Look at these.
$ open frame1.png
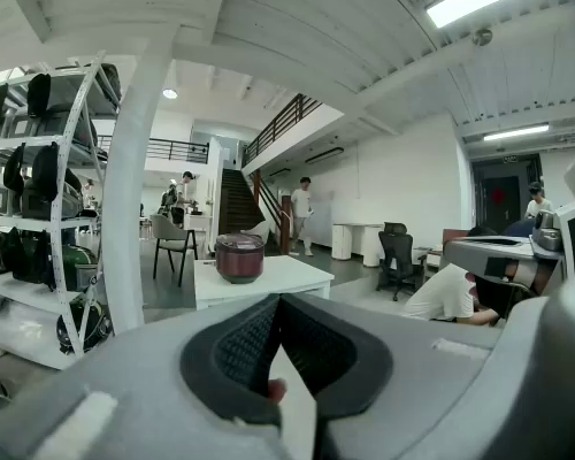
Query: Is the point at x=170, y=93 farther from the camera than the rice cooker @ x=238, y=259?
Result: Yep
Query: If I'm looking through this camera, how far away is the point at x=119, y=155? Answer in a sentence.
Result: That's 0.81m.
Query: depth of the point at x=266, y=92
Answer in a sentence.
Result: The camera is 5.54m from the point at x=266, y=92.
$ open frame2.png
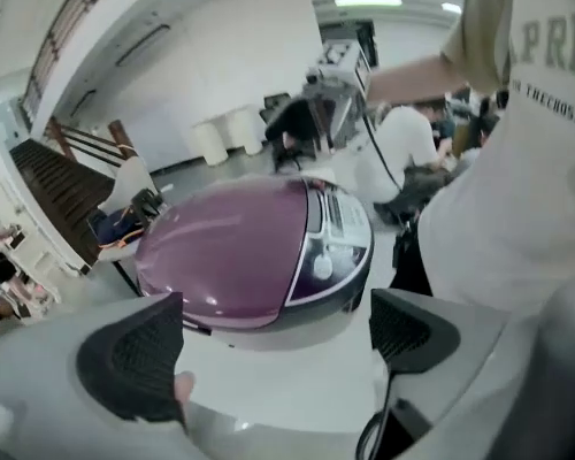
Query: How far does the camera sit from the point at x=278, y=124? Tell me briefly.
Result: Roughly 0.25m from the viewpoint.
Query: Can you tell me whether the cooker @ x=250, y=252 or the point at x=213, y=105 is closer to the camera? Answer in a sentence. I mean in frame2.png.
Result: That's the cooker @ x=250, y=252.
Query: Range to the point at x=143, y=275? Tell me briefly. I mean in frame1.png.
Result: 1.82m or so.
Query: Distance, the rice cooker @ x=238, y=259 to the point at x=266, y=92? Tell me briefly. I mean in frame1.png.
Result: About 7.30m.
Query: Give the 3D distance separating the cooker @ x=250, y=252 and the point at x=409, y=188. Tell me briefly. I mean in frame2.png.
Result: Roughly 1.28m.
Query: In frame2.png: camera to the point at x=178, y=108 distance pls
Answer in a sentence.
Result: The depth is 2.33m.
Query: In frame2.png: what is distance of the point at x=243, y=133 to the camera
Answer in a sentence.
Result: The depth is 2.41m.
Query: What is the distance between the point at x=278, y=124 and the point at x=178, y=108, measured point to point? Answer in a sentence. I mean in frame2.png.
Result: I get 3.48m.
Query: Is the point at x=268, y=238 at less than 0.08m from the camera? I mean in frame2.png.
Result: Nope
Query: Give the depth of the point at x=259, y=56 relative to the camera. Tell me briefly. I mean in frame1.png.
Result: Roughly 1.24m.
